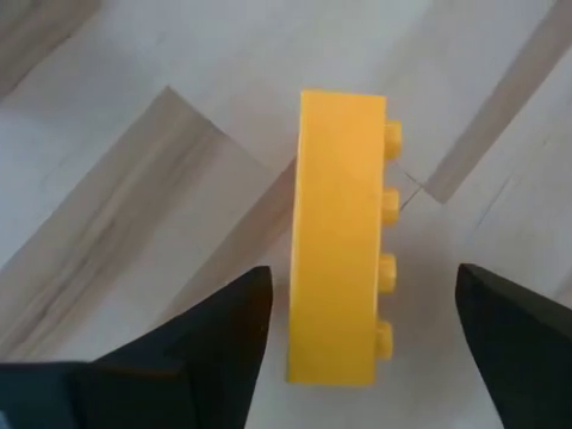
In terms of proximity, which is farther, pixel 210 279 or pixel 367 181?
pixel 210 279

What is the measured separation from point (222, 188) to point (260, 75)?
0.034m

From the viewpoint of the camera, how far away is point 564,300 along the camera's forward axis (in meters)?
0.102

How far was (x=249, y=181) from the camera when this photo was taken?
0.359ft

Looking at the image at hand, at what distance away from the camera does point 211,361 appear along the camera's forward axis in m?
0.067

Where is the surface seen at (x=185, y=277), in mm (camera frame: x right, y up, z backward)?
(-27, -17, -109)

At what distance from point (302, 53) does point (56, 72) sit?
69 millimetres

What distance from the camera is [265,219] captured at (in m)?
0.108

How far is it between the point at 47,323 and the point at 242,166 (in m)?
0.068

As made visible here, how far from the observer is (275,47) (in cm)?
11.2

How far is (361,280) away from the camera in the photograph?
0.081 metres

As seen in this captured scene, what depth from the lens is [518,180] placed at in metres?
0.105

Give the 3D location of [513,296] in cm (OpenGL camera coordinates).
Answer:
(4.9, -1.8, -7.8)

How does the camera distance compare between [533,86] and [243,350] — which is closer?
[243,350]

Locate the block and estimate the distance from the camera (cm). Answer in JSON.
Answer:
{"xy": [341, 240], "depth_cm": 8.2}

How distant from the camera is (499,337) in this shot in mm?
78

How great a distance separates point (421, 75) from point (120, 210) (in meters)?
0.093
